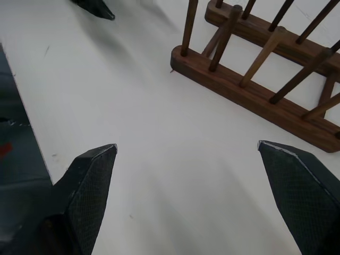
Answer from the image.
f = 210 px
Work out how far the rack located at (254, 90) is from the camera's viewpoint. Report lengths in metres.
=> 0.23 m
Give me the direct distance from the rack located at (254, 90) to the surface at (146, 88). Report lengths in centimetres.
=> 12 cm
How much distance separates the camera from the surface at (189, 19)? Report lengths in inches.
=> 8 in
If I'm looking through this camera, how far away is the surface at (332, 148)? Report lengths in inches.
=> 9 in
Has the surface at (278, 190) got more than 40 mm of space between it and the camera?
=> yes
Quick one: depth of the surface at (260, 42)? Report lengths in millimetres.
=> 289 mm
